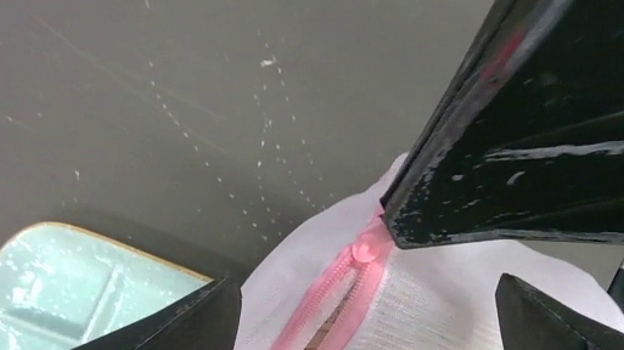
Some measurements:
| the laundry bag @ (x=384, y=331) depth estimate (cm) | 14 |
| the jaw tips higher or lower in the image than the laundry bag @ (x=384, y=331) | higher |
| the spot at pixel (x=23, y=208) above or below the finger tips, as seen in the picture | above |
